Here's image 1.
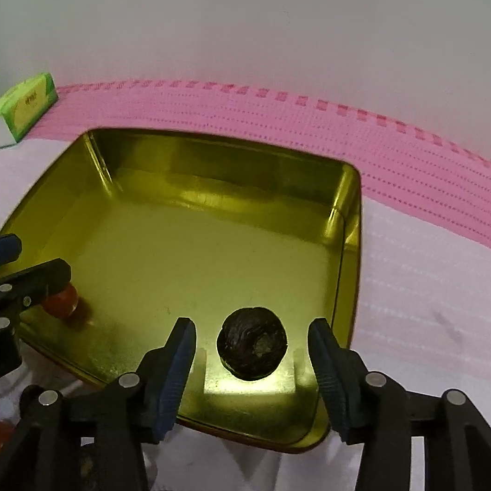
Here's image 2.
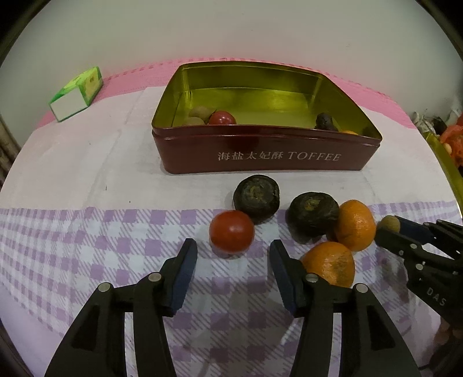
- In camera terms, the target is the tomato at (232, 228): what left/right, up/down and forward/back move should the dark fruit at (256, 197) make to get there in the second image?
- 1.7 centimetres to the left, then 1.9 centimetres down, then 1.9 centimetres back.
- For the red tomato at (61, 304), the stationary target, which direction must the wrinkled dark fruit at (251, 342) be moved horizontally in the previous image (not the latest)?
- Left.
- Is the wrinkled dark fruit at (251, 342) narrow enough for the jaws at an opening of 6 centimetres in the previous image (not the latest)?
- Yes.
